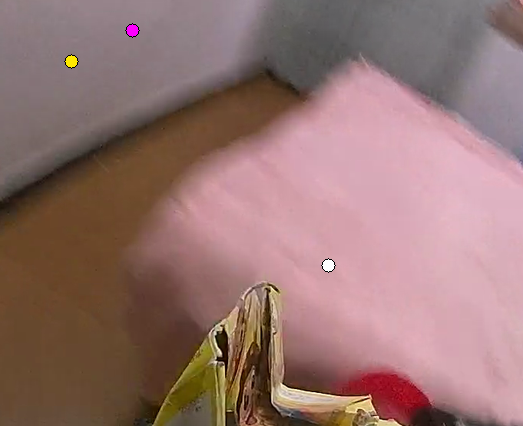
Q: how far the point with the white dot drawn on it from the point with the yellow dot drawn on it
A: 83.9 cm
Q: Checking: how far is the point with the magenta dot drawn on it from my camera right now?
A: 128.3 cm
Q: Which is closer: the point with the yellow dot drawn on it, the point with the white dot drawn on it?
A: The point with the white dot drawn on it
